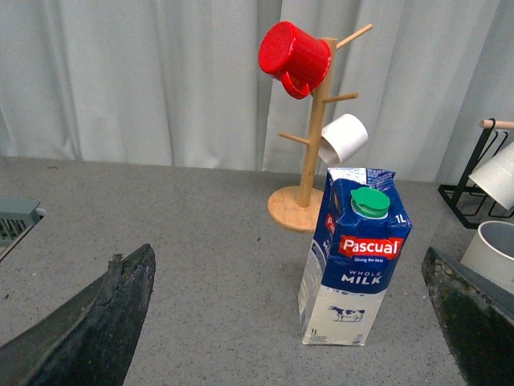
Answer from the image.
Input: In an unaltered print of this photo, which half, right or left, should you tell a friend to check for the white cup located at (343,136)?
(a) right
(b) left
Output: (a) right
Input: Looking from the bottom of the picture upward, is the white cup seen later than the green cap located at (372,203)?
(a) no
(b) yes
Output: (b) yes
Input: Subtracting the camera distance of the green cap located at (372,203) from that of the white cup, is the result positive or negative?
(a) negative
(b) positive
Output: (b) positive
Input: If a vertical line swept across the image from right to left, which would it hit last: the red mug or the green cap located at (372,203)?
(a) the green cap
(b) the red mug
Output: (b) the red mug
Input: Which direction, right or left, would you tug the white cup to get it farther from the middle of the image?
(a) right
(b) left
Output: (a) right
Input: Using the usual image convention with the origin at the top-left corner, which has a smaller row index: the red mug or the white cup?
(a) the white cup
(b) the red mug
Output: (b) the red mug
